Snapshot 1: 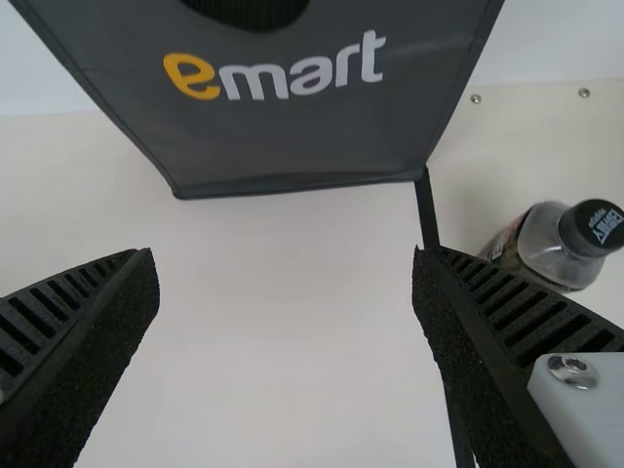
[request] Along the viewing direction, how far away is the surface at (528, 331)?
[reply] About 7.8 cm.
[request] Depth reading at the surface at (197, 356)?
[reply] About 39.7 cm.
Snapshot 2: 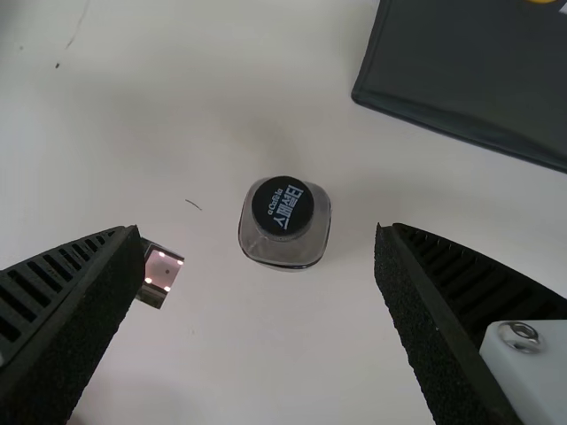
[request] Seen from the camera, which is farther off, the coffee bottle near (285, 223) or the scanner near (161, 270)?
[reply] The scanner.
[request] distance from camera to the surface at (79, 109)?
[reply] About 41.7 cm.
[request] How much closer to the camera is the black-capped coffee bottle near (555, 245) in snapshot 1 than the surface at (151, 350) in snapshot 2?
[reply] 6.9 cm.
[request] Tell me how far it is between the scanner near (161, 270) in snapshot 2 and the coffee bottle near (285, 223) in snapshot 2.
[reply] About 21.5 cm.
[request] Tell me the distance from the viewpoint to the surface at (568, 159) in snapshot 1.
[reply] About 45.8 cm.
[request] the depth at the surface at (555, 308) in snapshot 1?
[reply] About 8.1 cm.
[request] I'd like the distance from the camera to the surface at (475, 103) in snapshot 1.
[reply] About 48.8 cm.
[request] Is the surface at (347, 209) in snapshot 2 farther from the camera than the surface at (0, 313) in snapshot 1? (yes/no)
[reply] Yes.
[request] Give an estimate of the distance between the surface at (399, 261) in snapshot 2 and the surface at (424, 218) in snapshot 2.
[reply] About 30.2 cm.
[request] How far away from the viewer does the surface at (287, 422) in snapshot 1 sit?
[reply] About 37.4 cm.
